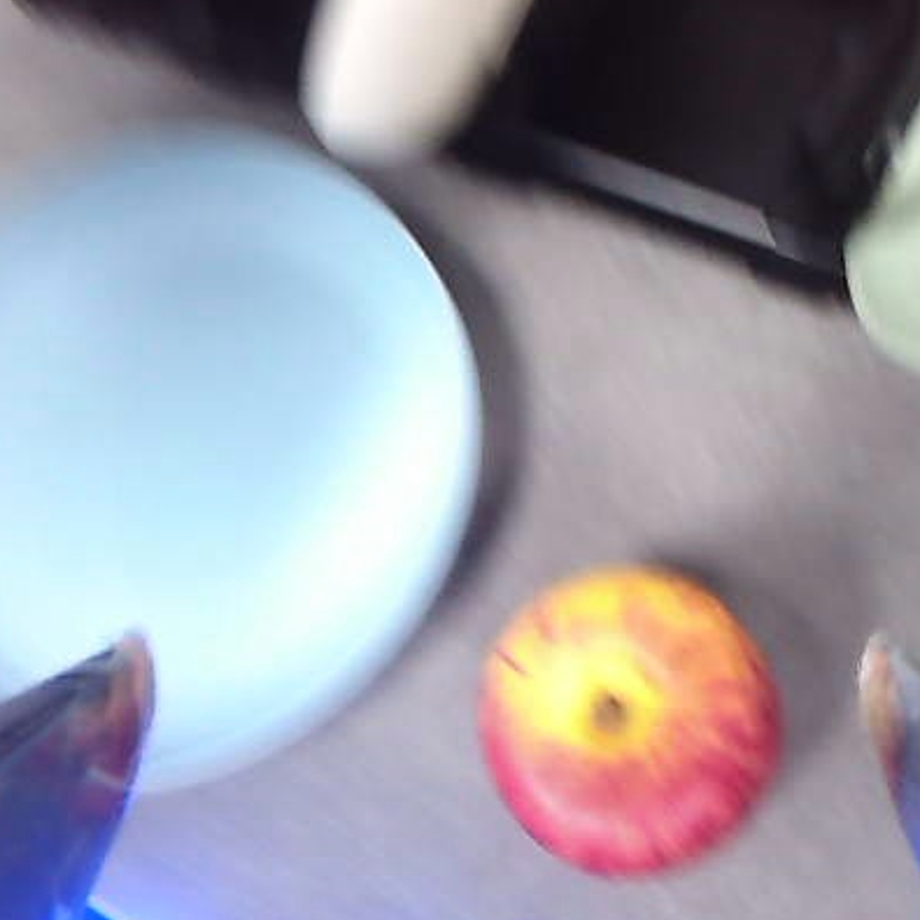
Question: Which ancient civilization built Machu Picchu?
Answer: Machu Picchu was built by the Inca.

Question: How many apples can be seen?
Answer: One apple

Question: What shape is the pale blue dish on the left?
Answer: Round

Question: distance left right from fingers to the apple near (634, 713) (centimetres)? Answer in JSON. Positive means left.
Answer: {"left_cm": -2.6}

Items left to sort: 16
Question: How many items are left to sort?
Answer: There are 16 items left to sort.

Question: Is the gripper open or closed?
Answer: The gripper is open.

Question: Work out how far the apple near (634, 713) is from the camera's viewpoint. Use centimetres. Answer in JSON.
Answer: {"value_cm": 22.9}

